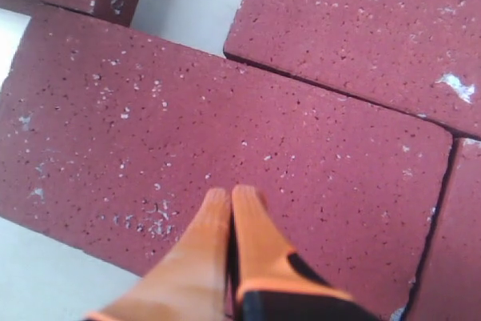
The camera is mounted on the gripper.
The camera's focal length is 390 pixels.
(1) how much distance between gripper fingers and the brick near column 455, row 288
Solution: My estimate: 12.4 centimetres.
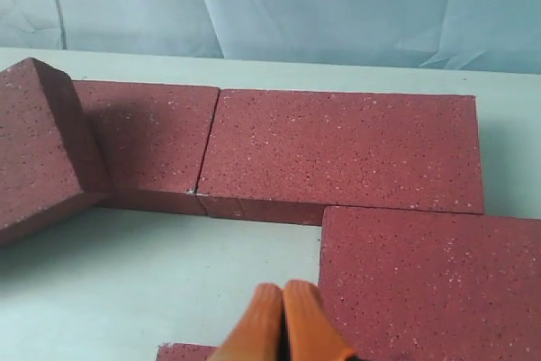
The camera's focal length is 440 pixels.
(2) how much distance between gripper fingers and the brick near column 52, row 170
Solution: My estimate: 29.4 centimetres.
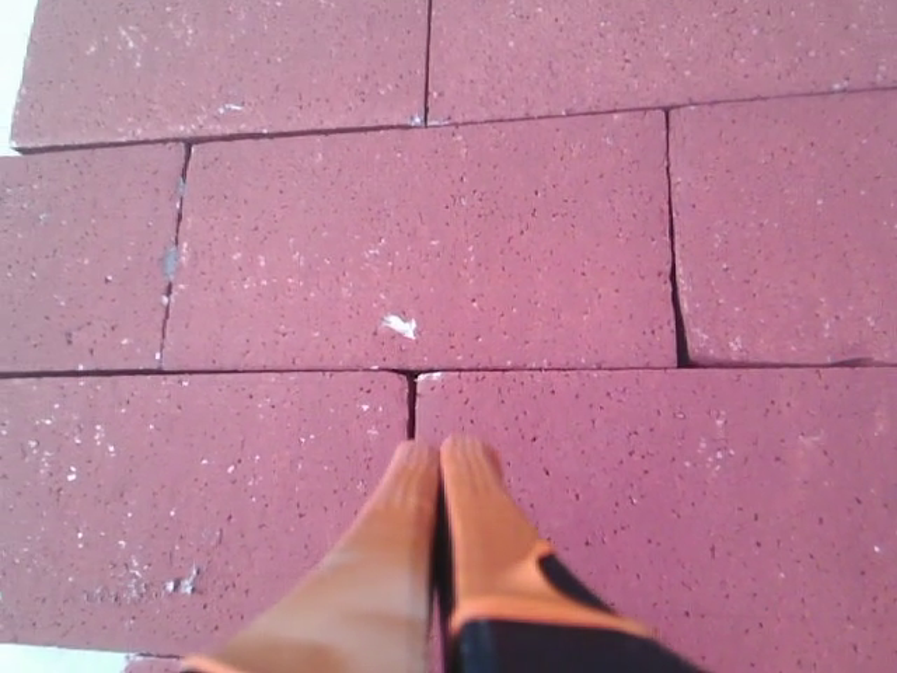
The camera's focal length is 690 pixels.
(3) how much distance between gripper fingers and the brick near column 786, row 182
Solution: My estimate: 24.1 centimetres.
